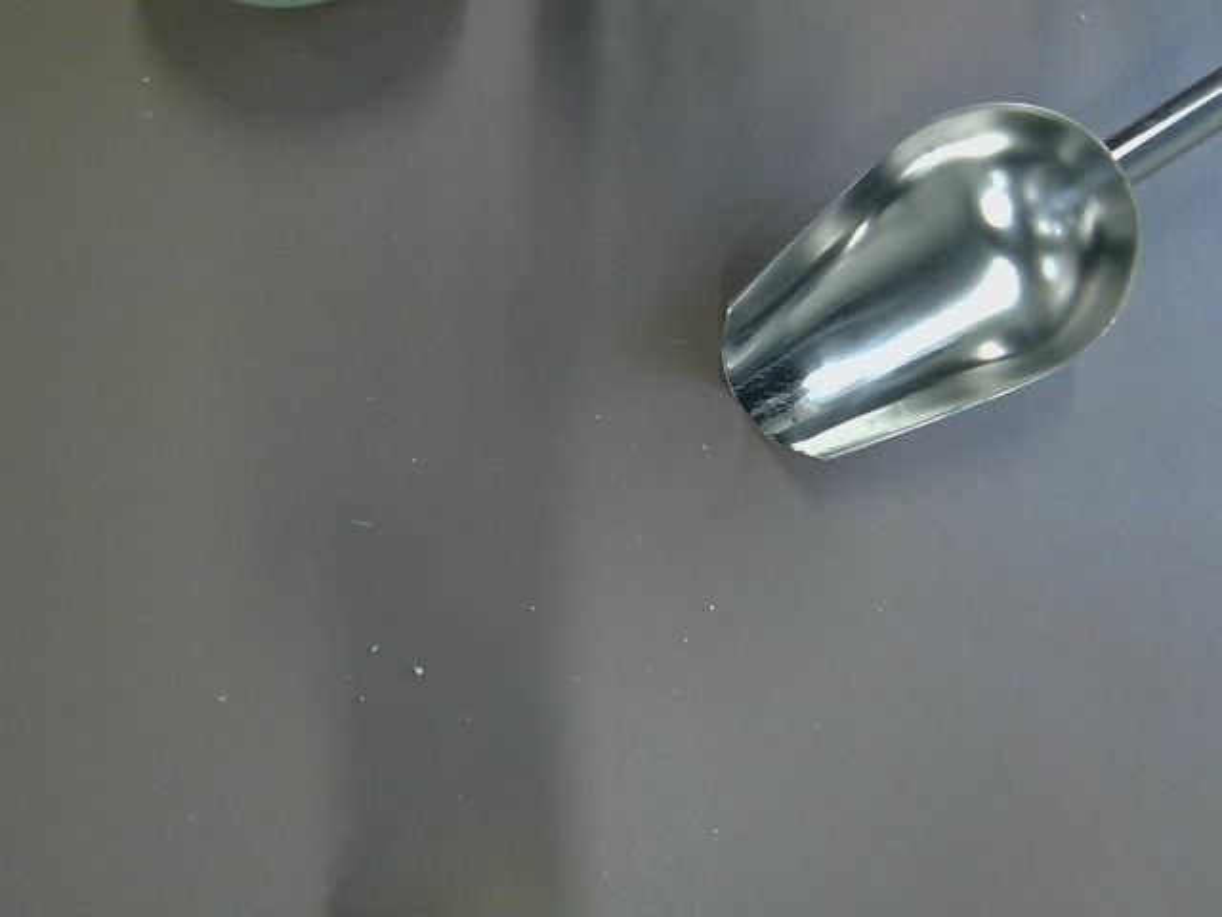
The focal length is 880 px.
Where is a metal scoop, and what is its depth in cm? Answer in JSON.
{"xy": [938, 287], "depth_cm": 31.2}
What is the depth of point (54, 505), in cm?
35.3
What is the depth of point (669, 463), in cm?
34.4
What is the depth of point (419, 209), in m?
0.349
